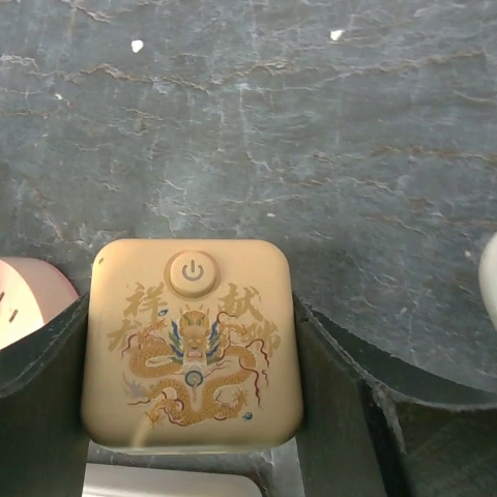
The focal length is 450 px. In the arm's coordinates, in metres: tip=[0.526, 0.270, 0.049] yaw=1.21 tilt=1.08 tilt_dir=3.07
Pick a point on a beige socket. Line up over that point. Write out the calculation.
Beige socket: at (193, 383)
Spot straight below the gripper: (193, 300)
Gap right in the image ≈ 0.023 m
Gap up in the image ≈ -0.018 m
Image right, in the arm's axes = (cos(yaw), sin(yaw)) = (cos(1.21), sin(1.21)) = (0.353, 0.936)
Image up, in the arm's axes = (-sin(yaw), cos(yaw)) = (-0.936, 0.353)
Move = gap right × image right + gap up × image up = 0.023 × (0.353, 0.936) + (-0.018) × (-0.936, 0.353) = (0.025, 0.015) m
New position = tip + move = (0.526, 0.270) + (0.025, 0.015) = (0.551, 0.285) m
Distance to move = √(0.025² + 0.015²) = 0.029 m
Lined up to begin with (within 0.02 m)? 0.029 ≥ 0.02, so no
